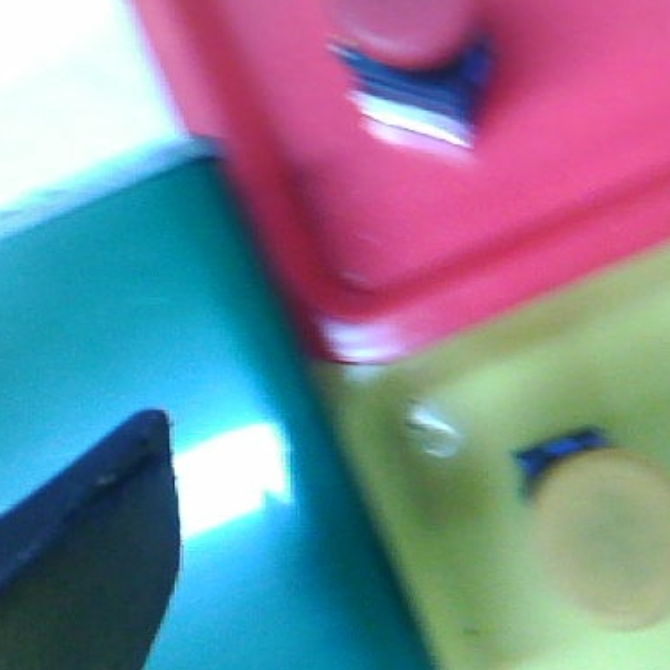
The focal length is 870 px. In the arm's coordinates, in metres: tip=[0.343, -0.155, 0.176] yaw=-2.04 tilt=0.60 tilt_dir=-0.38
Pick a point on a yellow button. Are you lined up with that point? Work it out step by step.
Yellow button: at (613, 524)
Where the gripper would land if lowered straight down: (491, 458)
Gap right in the picture ≈ 0.028 m
Gap up in the picture ≈ -0.014 m
Picture right, in the arm's axes = (cos(yaw), sin(yaw)) = (cos(-2.04), sin(-2.04)) = (-0.452, -0.892)
Picture up, in the arm's axes = (-sin(yaw), cos(yaw)) = (0.892, -0.452)
Move = gap right · picture right + gap up · picture up = 0.028 · (-0.452, -0.892) + (-0.014) · (0.892, -0.452) = (-0.025, -0.019) m
New position = tip + move = (0.343, -0.155) + (-0.025, -0.019) = (0.318, -0.174) m
Length of the move = √((-0.025)² + (-0.019)²) = 0.031 m
Lined up (within 0.02 m)? 0.031 ≥ 0.02, so no
